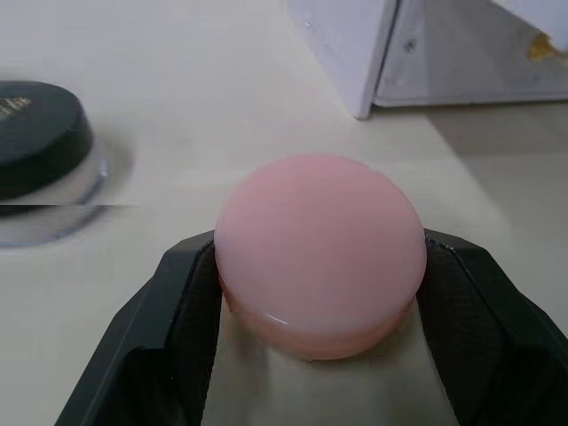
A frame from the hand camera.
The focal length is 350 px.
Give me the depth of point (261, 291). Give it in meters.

Around 0.078 m.

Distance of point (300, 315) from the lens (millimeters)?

Around 75 mm.

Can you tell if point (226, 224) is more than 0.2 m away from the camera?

No.

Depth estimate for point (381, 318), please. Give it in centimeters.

Around 7.5 cm.

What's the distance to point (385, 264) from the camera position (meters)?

Around 0.080 m.

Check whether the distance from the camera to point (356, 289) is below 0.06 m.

No.

